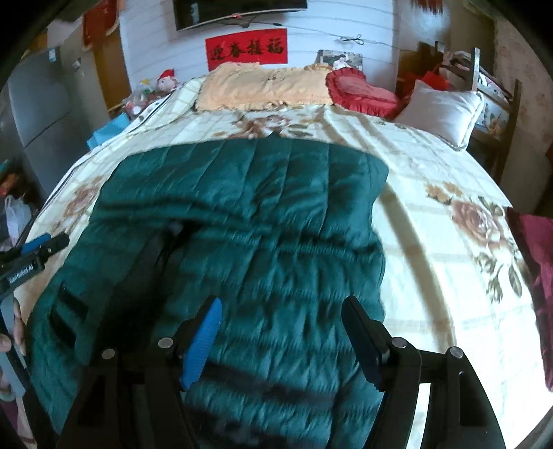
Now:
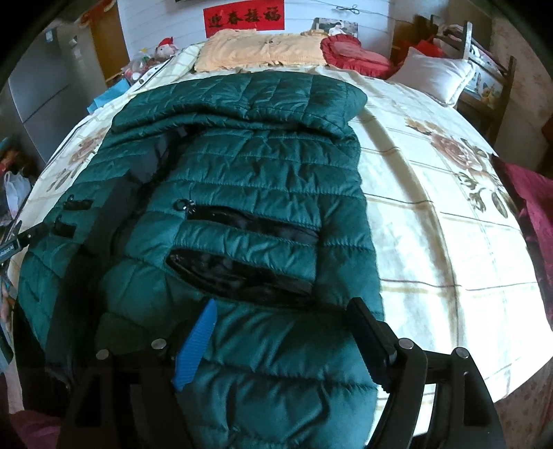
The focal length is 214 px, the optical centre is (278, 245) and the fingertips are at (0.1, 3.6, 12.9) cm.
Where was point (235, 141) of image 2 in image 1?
[240, 257]
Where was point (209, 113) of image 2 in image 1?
[206, 208]
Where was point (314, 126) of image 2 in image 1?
[334, 238]
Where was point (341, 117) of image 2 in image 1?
[366, 223]
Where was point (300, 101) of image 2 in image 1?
[317, 202]
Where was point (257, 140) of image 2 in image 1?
[266, 256]
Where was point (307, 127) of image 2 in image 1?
[326, 239]
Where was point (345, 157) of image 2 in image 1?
[369, 286]
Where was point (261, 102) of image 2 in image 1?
[269, 203]
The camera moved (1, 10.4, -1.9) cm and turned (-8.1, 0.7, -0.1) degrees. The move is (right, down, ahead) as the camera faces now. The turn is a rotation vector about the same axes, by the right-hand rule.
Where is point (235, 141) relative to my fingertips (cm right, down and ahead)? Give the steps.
Match in image 1: (240, 257)
Lens distortion: too large to triangulate
Depth by eye ≈ 22.6 cm
Right of the camera ≈ -5.0 cm
Down from the camera ≈ -12.2 cm
Offset = (right, down, depth) - fingertips = (-5.0, -12.2, 22.6) - (0.1, 3.6, 12.9) = (-5.1, -15.8, 9.7) cm
Between the fingers? no
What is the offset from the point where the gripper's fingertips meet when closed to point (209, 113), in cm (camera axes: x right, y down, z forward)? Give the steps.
Match in image 1: (206, 208)
Lens distortion: too large to triangulate
Depth by eye ≈ 23.1 cm
Right of the camera ≈ -9.0 cm
Down from the camera ≈ -17.4 cm
Offset = (right, down, depth) - fingertips = (-9.0, -17.4, 23.1) - (0.1, 3.6, 12.9) = (-9.1, -21.0, 10.2) cm
Between the fingers? no
